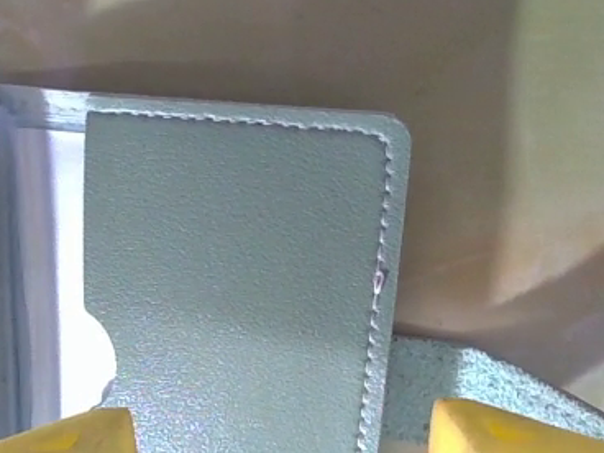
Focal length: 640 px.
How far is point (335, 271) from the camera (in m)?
0.113
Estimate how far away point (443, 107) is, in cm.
11.2
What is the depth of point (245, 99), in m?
0.118
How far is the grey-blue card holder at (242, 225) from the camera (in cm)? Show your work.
Actual size ≈ 5.2 cm
Opposite edges: (111, 336), (387, 351)
Size in the image = √((387 - 111)² + (351 - 336)²) = 276 px
Distance = focal length × actual size / size in the image = 640 × 5.2 / 276 = 12.1 cm
